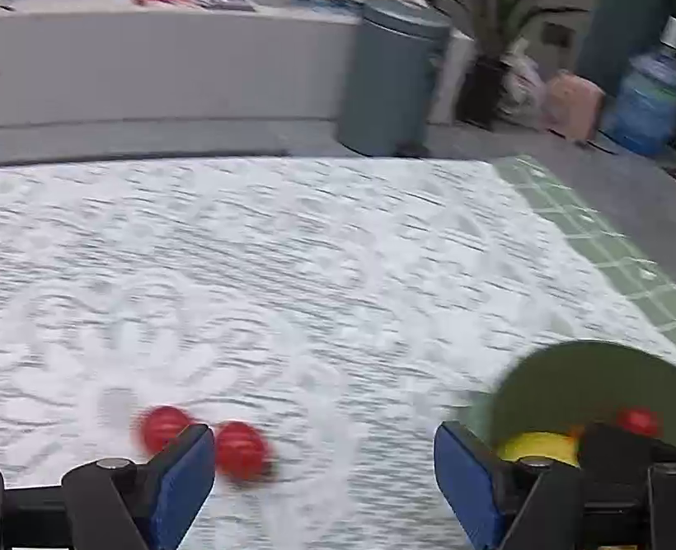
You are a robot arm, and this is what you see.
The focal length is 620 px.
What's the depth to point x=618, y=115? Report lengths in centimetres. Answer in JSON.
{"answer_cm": 226.1}

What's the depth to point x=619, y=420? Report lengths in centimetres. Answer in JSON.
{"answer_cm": 33.5}

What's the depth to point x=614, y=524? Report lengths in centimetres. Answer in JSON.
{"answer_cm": 8.6}

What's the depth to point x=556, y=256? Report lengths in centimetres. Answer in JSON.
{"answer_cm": 56.6}

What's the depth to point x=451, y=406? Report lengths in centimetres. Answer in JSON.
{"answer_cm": 38.1}

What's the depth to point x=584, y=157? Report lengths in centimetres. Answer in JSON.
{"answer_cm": 206.0}

